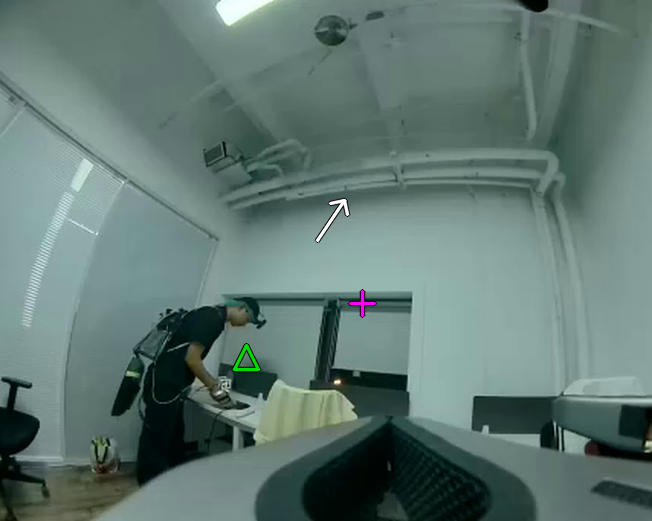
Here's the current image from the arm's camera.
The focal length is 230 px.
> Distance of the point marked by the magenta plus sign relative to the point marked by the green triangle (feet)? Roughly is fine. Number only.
5
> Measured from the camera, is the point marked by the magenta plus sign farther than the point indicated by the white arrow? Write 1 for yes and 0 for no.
0
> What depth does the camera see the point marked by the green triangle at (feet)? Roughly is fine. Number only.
8
